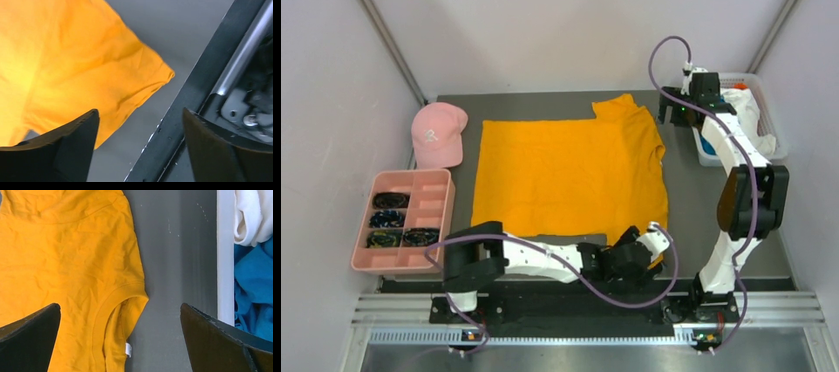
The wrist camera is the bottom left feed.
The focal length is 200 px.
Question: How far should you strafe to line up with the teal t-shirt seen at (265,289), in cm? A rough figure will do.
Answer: About 13 centimeters right, I think.

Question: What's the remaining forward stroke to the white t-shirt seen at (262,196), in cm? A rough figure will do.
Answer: Roughly 8 centimeters ahead of the tips.

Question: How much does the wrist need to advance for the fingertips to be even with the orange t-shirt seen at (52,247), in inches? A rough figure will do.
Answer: Approximately 6 inches.

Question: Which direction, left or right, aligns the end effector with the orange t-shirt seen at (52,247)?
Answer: Left, no doubt.

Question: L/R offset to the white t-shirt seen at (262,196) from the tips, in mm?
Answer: 122 millimeters right, approximately.

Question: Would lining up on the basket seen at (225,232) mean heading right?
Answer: Yes.

